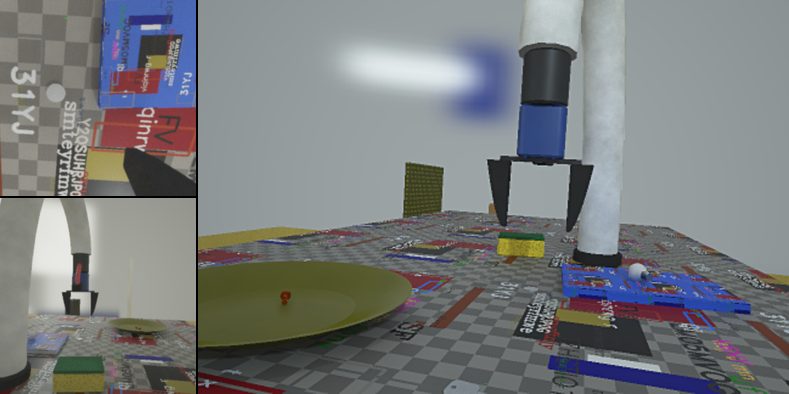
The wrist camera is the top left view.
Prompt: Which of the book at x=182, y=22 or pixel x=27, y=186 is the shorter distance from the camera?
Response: book at x=182, y=22

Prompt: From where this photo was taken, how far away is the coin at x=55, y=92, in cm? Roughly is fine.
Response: 17

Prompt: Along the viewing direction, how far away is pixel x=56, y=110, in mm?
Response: 176

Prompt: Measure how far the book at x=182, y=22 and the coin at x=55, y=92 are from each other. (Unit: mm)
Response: 120

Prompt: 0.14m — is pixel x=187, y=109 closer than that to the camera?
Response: No.

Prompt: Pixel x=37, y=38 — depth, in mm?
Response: 152

